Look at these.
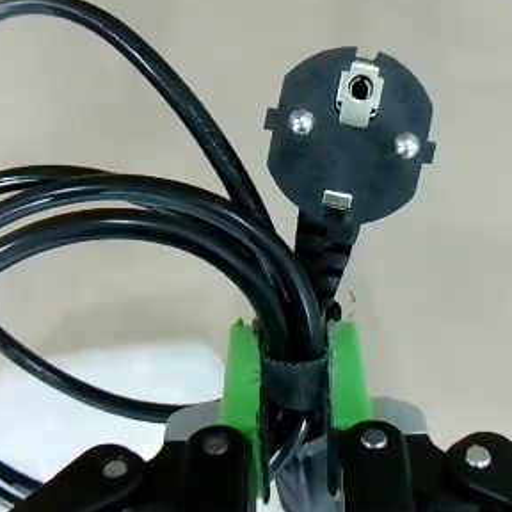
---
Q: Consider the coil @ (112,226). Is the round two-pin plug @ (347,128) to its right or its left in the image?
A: right
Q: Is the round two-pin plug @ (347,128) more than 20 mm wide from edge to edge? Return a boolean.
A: true
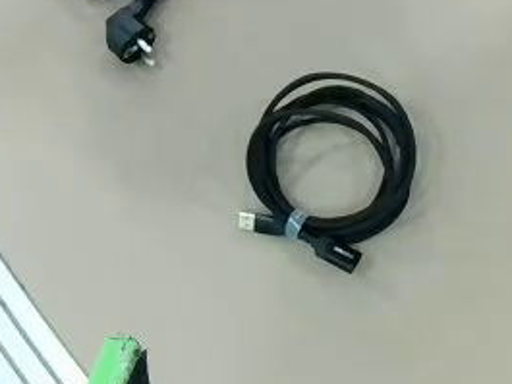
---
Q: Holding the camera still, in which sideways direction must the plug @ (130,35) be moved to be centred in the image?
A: right
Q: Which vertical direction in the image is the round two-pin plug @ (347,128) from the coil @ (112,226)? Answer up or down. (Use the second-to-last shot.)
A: up
